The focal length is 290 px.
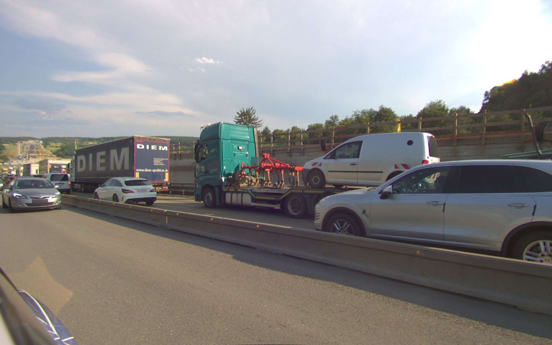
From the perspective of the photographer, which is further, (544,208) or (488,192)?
(488,192)

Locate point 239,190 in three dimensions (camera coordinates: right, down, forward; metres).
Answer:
(-1.30, 0.73, 11.59)

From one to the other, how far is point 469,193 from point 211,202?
10.4 meters

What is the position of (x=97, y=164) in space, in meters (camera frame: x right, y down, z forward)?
(-14.25, -0.57, 23.49)

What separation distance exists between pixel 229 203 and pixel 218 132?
9.86 feet

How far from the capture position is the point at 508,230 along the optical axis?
153 inches

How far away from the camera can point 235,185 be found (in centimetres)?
1234

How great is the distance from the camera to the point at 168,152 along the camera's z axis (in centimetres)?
2030

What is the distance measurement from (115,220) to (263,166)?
18.5ft

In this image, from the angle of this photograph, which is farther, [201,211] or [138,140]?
[138,140]

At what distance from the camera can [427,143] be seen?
7588mm

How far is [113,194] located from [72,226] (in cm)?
519

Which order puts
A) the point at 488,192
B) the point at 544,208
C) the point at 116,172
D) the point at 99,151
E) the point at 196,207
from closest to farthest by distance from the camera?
the point at 544,208 → the point at 488,192 → the point at 196,207 → the point at 116,172 → the point at 99,151

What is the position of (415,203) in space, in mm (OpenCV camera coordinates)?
(2332, 506, 4646)

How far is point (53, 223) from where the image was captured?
30.3 feet

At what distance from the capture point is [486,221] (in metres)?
4.05

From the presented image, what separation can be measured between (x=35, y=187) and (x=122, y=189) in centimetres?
440

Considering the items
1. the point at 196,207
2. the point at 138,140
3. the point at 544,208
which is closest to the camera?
the point at 544,208

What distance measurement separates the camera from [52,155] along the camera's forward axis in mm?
37996

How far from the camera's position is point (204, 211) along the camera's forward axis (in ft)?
39.4

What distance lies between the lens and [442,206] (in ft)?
14.5

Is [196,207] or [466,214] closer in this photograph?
[466,214]

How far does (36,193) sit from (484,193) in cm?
1644
